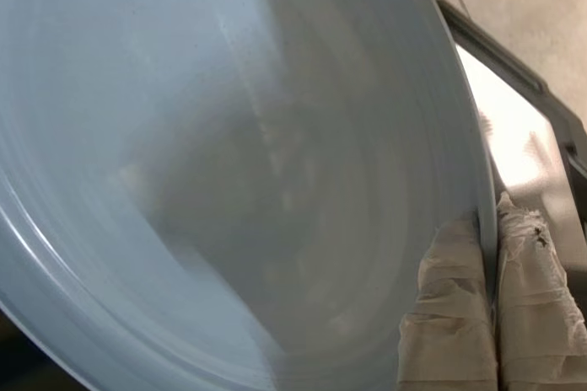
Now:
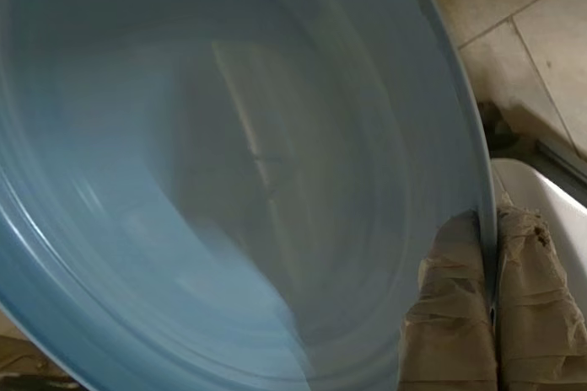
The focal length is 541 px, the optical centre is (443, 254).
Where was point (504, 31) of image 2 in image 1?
out of view
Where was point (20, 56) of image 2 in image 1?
out of view
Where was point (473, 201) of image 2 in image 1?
on the gripper
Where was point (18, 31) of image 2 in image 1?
out of view
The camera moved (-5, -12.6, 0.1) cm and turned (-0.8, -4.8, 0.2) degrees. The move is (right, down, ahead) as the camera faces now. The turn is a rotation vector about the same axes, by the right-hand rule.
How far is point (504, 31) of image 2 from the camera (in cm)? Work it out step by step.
Match in image 1: out of view, so can't triangulate
Depth by eye ≈ 61.2 cm
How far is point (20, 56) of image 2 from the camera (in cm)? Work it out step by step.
Match in image 1: out of view, so can't triangulate
Depth by eye ≈ 16.2 cm
